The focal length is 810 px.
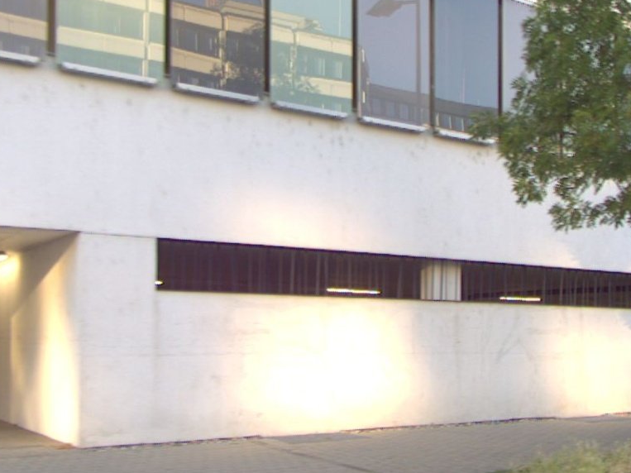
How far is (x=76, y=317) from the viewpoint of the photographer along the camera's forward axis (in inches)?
345

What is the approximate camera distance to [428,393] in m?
11.7

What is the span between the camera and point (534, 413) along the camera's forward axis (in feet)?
40.4

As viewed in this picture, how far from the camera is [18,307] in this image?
10.6 m

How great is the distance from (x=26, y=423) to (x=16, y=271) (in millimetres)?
2084

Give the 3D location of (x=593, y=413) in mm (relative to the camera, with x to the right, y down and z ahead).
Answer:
(4221, 2609, 12642)

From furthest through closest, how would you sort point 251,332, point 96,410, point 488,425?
point 488,425 > point 251,332 > point 96,410

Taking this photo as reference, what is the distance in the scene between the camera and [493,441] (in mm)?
9249

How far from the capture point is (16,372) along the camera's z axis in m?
10.6

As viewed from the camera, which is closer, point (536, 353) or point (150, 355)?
point (150, 355)

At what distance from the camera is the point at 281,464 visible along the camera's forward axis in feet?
24.5

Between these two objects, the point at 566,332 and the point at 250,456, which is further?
the point at 566,332

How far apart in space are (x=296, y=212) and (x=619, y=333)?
691cm

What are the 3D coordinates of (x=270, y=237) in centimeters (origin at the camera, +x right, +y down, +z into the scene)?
(-58, 2, 1034)

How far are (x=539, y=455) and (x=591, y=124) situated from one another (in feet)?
9.58

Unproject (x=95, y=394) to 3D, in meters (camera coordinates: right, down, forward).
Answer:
(-2.45, 1.68, 8.81)

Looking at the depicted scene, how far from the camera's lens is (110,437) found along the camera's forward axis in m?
8.84

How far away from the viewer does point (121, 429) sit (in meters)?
8.93

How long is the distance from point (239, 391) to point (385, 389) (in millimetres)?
2354

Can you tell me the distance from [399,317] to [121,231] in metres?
4.24

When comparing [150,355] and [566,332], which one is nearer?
[150,355]

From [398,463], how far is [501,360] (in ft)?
17.6

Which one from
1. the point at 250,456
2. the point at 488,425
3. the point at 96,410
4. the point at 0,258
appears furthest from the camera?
the point at 0,258
